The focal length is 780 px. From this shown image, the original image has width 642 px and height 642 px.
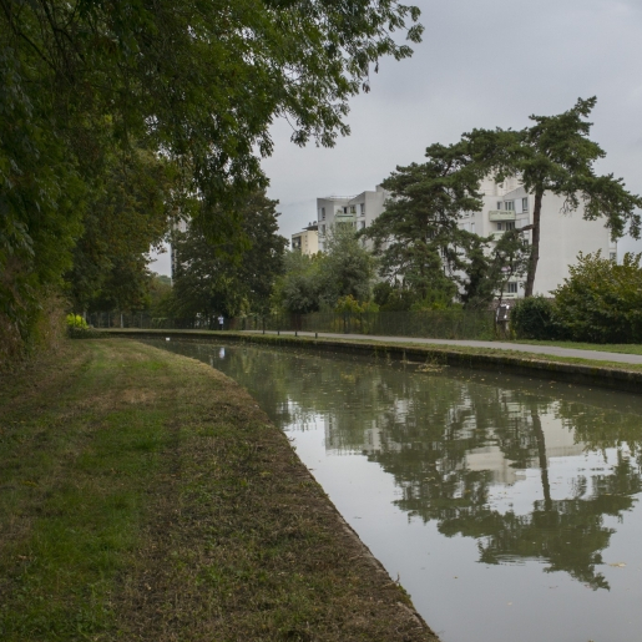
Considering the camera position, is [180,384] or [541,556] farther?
[180,384]

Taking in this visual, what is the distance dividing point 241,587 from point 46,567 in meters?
1.28

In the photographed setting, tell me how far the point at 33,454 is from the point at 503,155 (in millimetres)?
32308

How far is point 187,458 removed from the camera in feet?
26.4

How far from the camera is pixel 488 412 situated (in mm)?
13096

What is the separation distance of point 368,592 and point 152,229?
23.9 m

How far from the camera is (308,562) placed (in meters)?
4.83

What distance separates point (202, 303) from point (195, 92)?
62203 mm

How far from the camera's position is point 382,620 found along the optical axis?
3949mm

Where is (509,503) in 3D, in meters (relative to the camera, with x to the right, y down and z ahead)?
(1.68, 1.63, 6.99)

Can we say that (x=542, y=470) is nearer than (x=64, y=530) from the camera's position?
No

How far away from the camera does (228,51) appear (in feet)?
30.2

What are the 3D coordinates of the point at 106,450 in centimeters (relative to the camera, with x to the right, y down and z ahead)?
(-236, 143, 862)

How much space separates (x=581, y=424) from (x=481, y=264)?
3128 centimetres

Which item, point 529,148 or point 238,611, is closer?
point 238,611

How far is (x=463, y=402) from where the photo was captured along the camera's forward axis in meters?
14.7

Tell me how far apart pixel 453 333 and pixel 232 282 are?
33.6m

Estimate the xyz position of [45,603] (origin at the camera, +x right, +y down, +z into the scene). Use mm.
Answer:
(-1496, 1536, 4252)

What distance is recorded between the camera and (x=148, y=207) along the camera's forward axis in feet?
37.3

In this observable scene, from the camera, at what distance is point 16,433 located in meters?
10.0

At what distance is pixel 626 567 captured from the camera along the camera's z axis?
17.2 ft

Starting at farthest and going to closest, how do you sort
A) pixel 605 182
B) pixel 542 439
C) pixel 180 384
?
pixel 605 182
pixel 180 384
pixel 542 439

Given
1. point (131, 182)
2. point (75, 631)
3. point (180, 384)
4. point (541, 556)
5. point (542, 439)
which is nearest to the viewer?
point (75, 631)
